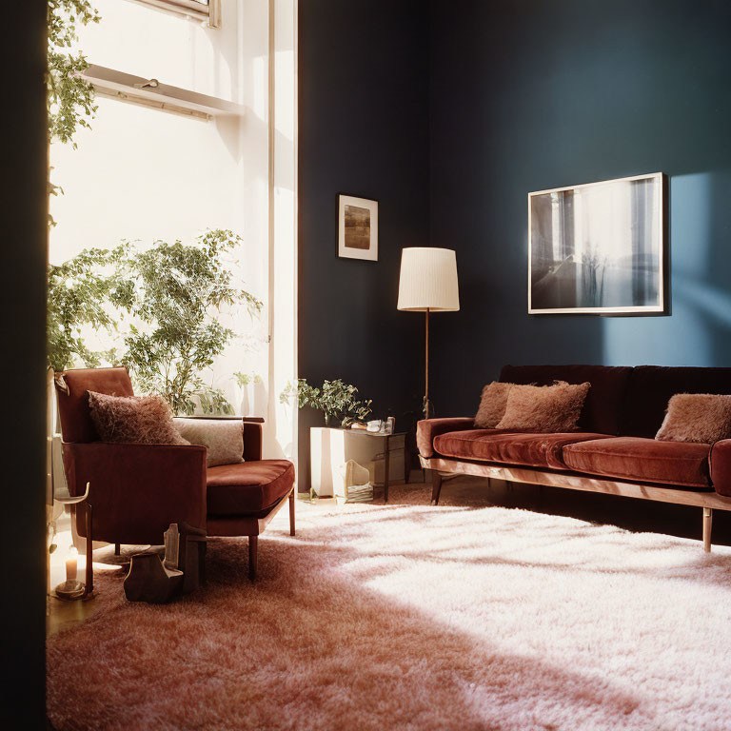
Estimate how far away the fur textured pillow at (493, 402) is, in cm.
452.3
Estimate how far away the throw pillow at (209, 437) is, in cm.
336.9
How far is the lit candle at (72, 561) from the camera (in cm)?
267.4
